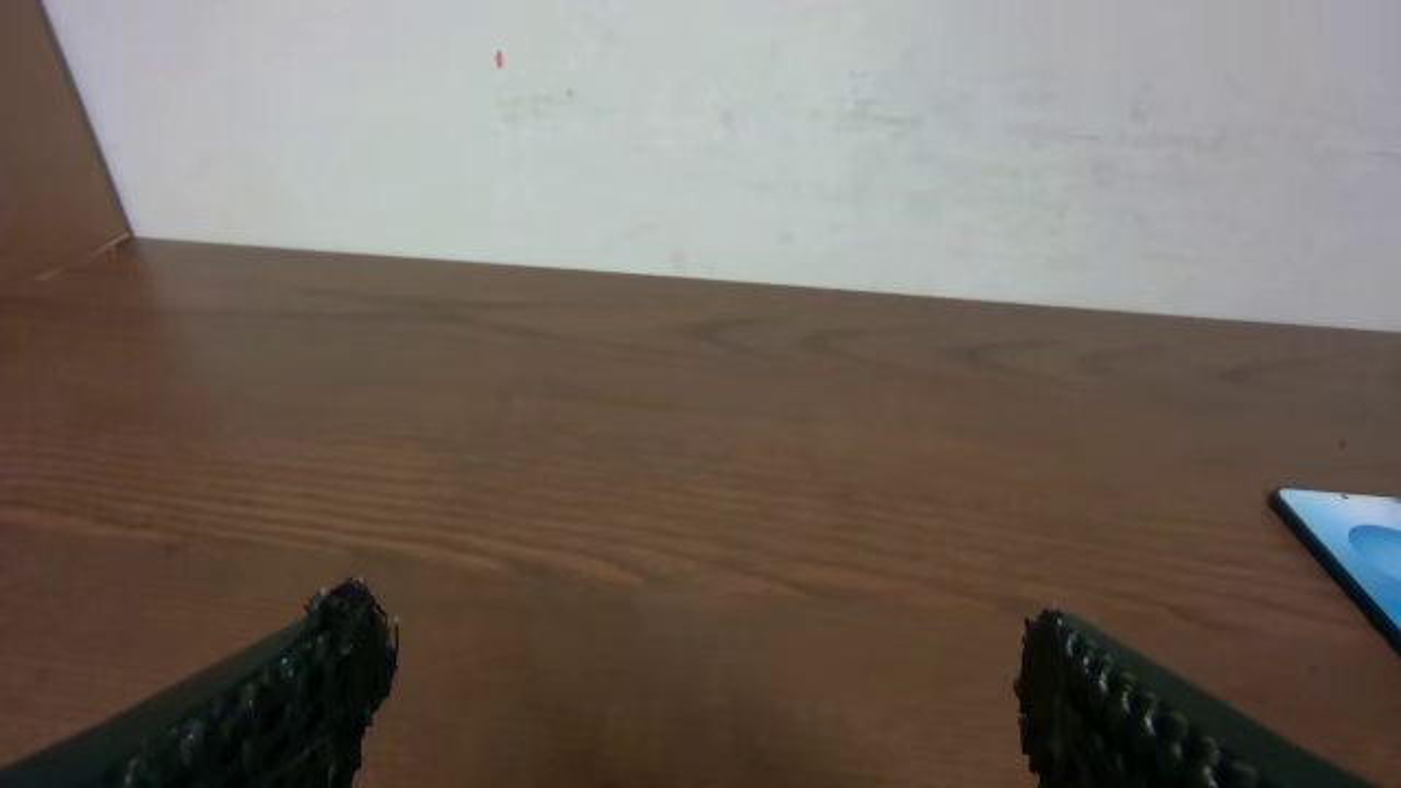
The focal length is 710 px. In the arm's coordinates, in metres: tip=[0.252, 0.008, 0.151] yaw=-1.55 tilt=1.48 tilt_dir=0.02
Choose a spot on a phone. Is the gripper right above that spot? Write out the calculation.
Phone: at (1345, 524)
Where the gripper would land: below the picture
Offset right in the picture ≈ 0.345 m
Offset up in the picture ≈ 0.218 m
Picture right, in the arm's axes = (cos(yaw), sin(yaw)) = (cos(-1.55), sin(-1.55)) = (0.021, -1.000)
Picture up, in the arm's axes = (-sin(yaw), cos(yaw)) = (1.000, 0.021)
Move = offset right * picture right + offset up * picture up = 0.345 * (0.021, -1.000) + 0.218 * (1.000, 0.021) = (0.225, -0.340) m
Target = tip + move = (0.252, 0.008) + (0.225, -0.340) = (0.477, -0.332) m
Length of the move = sqrt(0.225^2 + (-0.340)^2) = 0.408 m
Lined up (within 0.02 m)? 0.408 >= 0.02, so no
